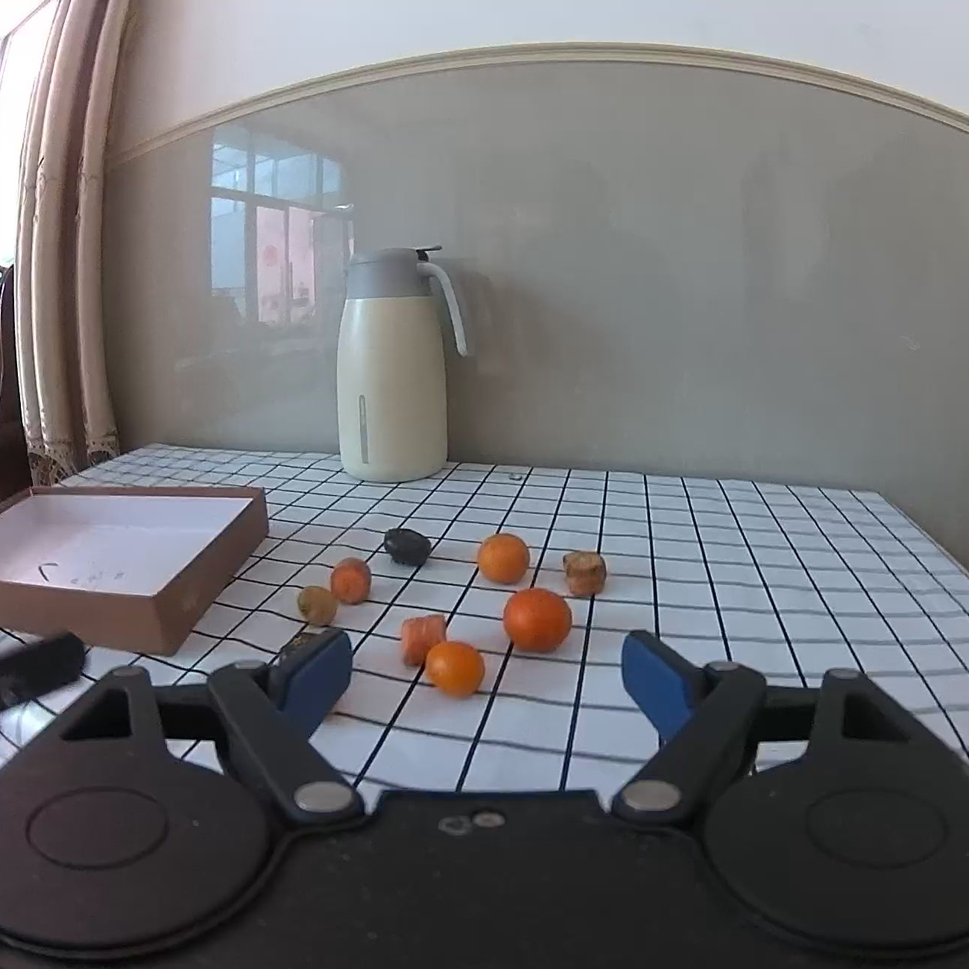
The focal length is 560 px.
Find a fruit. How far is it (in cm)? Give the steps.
Position in the image: (537, 619)
Opposite edges: (502, 620), (572, 620)
Span in the image = 572 - 502 = 70 px
Real span: about 4.2 cm
Distance = focal length * real span / span in the image = 560 * 4.2 / 70 = 33.6 cm
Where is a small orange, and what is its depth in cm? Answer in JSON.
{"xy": [455, 669], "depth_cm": 29.2}
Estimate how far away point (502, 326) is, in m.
0.671
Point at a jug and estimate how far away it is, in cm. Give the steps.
Position in the image: (392, 373)
Opposite edges: (336, 364), (445, 364)
Span in the image = 445 - 336 = 109 px
Real span: about 12.7 cm
Distance = focal length * real span / span in the image = 560 * 12.7 / 109 = 65.2 cm
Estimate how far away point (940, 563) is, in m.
0.417
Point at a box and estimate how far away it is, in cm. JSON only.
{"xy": [109, 552], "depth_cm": 44.4}
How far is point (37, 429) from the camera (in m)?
0.735
